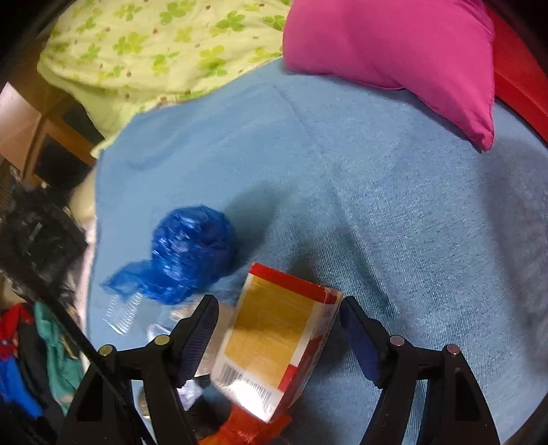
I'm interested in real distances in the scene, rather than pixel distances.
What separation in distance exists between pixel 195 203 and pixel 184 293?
120 mm

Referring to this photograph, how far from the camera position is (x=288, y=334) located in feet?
0.293

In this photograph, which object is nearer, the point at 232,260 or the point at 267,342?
the point at 267,342

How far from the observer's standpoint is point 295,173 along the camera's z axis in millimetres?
187

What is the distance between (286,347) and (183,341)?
4.6cm

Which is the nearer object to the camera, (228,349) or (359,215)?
(228,349)

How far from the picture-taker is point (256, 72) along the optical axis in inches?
14.66

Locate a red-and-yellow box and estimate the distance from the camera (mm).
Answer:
[274,346], 90 mm

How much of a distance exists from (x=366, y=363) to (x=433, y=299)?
74 mm

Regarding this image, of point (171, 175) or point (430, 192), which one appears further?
point (171, 175)

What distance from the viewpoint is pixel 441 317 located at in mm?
100

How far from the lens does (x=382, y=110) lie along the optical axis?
0.565ft

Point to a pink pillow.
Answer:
(394, 51)

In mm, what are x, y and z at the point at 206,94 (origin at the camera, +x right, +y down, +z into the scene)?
(-188, -385, 430)

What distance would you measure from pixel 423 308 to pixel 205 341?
0.131 m

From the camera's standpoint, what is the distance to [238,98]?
31.2 centimetres

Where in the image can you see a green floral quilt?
(154,51)

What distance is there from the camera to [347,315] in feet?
0.321

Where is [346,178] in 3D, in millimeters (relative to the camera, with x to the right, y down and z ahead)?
(56, -51, 161)

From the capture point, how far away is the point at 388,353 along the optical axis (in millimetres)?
65

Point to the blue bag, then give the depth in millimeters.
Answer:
(192, 253), 139 millimeters
